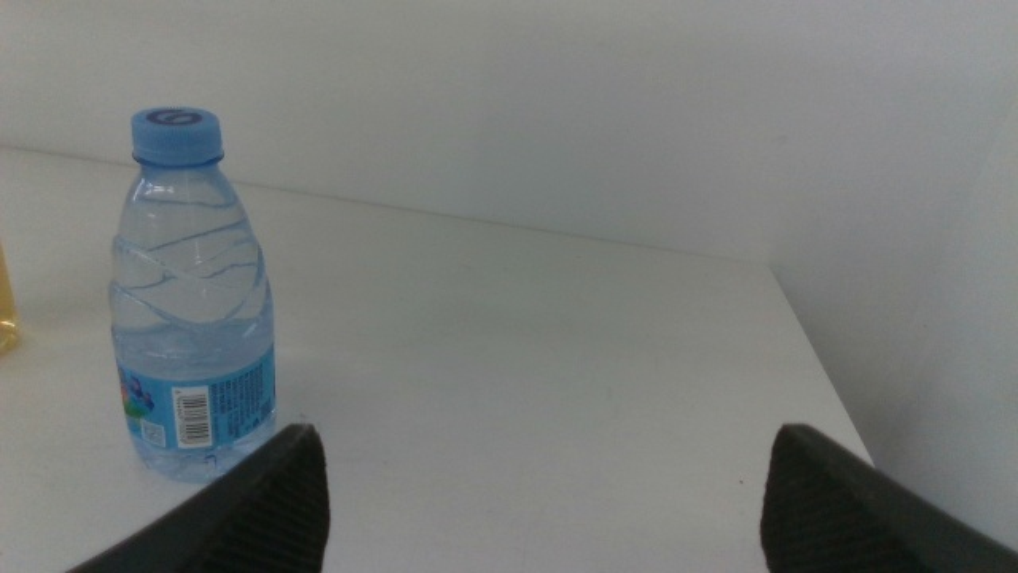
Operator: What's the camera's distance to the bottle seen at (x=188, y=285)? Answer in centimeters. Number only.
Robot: 28.9
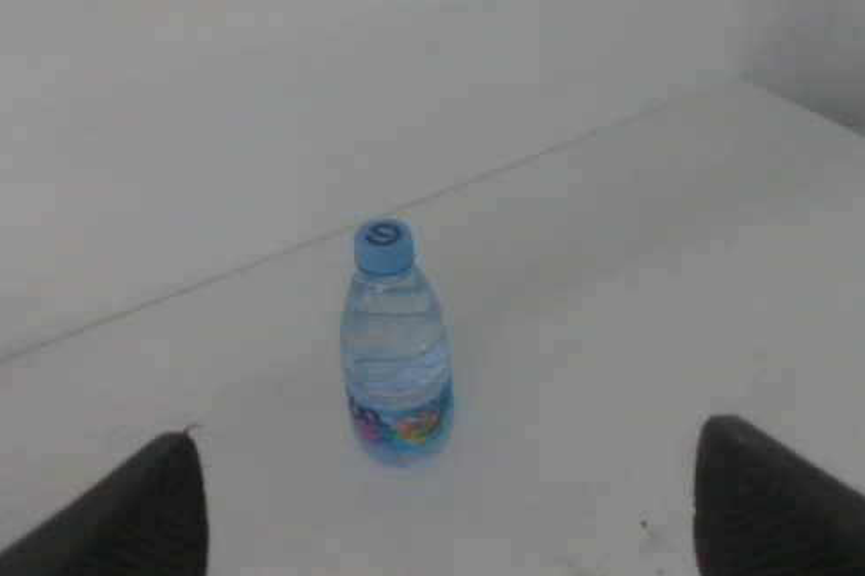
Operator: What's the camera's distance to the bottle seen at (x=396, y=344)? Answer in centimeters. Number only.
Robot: 44.6
